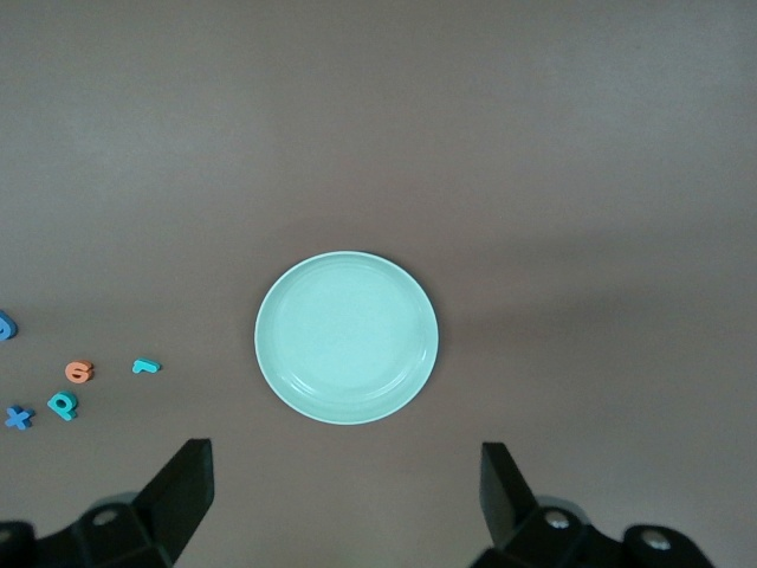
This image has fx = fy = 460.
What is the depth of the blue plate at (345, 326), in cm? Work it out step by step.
Physical size ~ 19.7 cm
Edge pixels: (258, 360), (434, 315)
Size in pixels = sqrt((434 - 258)**2 + (360 - 315)**2) = 182 px
Distance = focal length * physical size / size in pixels = 460 * 19.7 / 182 = 49.8 cm
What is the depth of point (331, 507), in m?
0.575
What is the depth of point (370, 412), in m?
0.523
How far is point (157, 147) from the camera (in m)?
0.467
